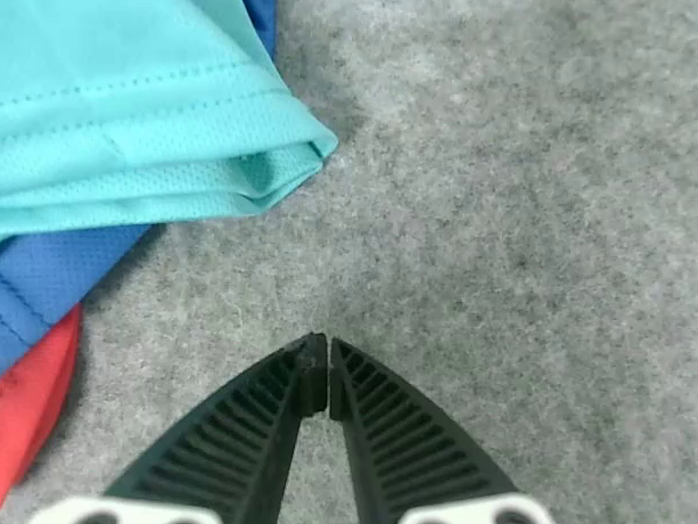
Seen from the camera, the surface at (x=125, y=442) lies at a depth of 14cm.
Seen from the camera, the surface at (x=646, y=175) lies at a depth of 14cm.
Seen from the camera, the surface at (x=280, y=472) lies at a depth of 10cm.
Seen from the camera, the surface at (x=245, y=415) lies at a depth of 10cm.
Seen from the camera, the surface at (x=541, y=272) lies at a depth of 14cm.
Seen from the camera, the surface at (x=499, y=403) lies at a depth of 13cm.
